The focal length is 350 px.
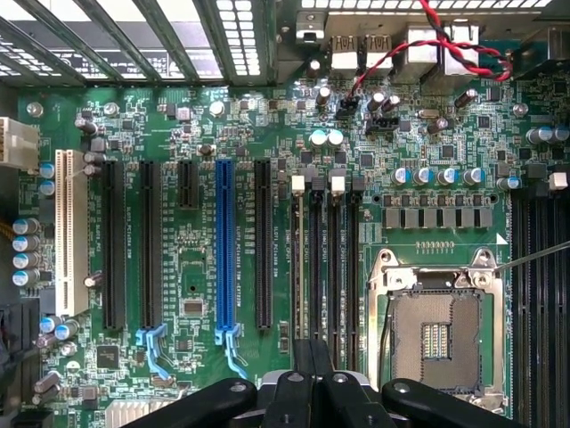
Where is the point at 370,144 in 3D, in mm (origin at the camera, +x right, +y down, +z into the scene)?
(48, -41, 196)

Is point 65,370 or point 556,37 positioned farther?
point 65,370

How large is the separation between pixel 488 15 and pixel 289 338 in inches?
7.44

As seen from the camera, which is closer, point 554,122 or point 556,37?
point 556,37

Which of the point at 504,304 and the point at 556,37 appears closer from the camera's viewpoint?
the point at 556,37

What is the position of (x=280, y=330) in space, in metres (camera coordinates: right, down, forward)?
(-0.002, 0.062, 0.194)

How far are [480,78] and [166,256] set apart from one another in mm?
203

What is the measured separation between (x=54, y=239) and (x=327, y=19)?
0.601 feet

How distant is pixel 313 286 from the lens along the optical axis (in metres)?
0.19

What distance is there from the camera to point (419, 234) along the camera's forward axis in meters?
0.20

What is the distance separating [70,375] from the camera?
19.3 cm

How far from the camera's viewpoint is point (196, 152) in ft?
0.64

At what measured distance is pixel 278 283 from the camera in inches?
7.67

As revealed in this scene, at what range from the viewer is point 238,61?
0.17 m

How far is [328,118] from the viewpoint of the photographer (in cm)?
19.6

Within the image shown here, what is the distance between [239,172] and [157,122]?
0.175 feet

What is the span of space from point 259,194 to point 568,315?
18.5 centimetres

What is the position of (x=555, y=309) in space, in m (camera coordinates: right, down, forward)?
(0.152, 0.051, 0.194)

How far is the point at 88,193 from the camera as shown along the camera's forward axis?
192 millimetres

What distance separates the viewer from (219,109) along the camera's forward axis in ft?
0.64

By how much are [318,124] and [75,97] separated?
0.447ft
